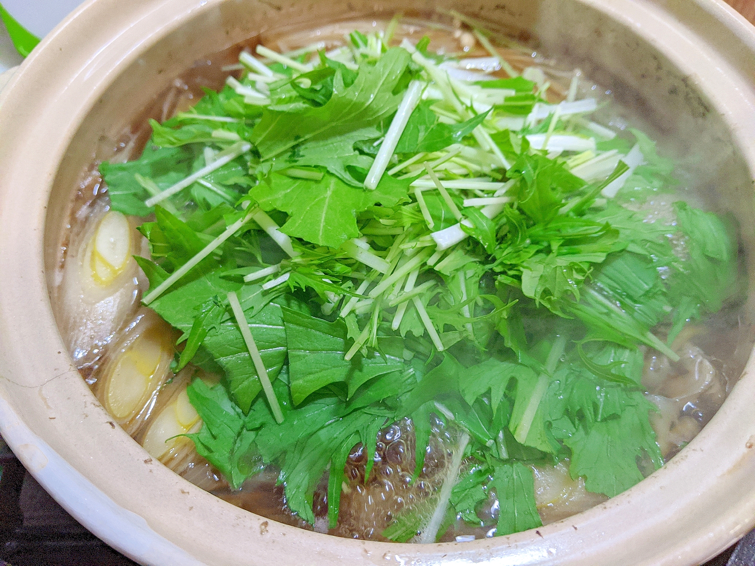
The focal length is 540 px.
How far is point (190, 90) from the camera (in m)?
0.23
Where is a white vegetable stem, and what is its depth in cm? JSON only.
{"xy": [255, 356], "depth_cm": 16.7}
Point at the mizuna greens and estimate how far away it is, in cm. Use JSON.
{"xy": [416, 275], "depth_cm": 17.8}
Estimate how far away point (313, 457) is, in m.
0.16
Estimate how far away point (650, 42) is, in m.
0.20
